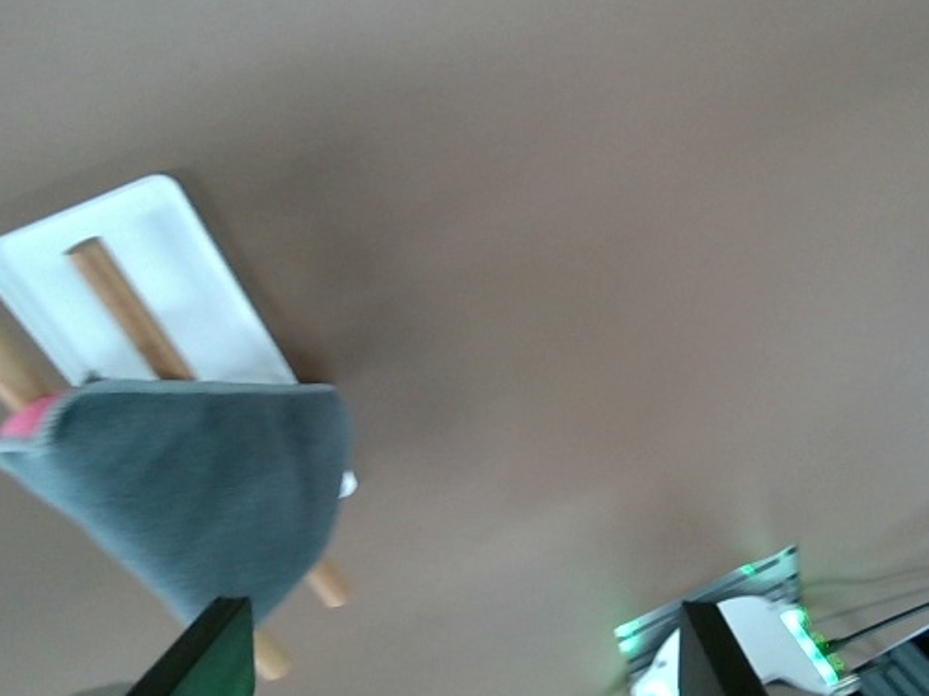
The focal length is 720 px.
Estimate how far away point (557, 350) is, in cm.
51.1
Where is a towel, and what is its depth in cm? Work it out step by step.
Pixel: (205, 481)
Edge pixels: (40, 497), (338, 506)
Apparent size = sqrt((338 - 40)**2 + (506 - 497)**2) = 298 px
Real size ~ 14.8 cm
Depth = focal length * real size / apparent size = 720 * 14.8 / 298 = 35.8 cm
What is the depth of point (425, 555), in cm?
55.5
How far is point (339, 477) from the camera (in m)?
0.42
